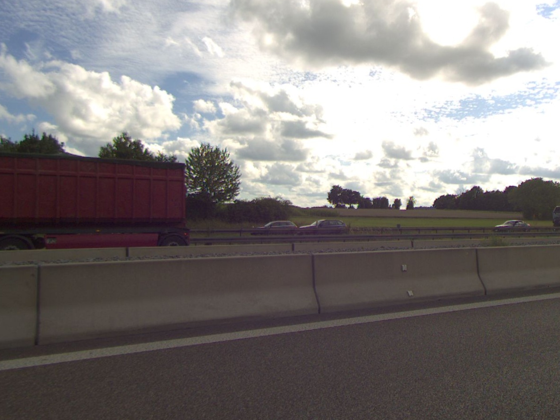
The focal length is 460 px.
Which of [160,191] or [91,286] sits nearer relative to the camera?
[91,286]

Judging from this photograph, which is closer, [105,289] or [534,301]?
[105,289]

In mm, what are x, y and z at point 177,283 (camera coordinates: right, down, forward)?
(-1300, 909, 6134)

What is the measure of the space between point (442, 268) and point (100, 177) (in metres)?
13.7

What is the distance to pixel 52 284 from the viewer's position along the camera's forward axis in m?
5.56

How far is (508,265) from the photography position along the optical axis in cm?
877

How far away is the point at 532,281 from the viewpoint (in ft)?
28.9

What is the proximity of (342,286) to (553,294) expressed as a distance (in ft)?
12.9

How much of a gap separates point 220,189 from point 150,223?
3.06m

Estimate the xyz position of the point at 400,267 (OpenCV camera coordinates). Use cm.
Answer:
(203, 93, 764)

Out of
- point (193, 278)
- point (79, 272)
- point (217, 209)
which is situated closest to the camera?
point (79, 272)

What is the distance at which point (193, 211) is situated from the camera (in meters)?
19.3

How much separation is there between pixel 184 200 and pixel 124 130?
30.9 metres

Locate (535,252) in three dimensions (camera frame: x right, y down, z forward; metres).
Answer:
(5.32, 0.85, 9.16)

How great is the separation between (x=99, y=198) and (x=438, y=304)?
1414 centimetres

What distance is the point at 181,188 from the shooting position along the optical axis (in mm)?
19048

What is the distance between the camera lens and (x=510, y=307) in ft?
22.6

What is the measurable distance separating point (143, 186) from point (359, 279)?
13.0m

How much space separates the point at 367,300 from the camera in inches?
283

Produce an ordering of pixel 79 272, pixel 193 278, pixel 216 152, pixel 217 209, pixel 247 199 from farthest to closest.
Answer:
pixel 247 199 → pixel 216 152 → pixel 217 209 → pixel 193 278 → pixel 79 272

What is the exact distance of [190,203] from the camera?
1920 cm

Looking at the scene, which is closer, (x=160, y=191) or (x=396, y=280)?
(x=396, y=280)

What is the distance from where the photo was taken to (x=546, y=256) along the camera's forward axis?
927cm
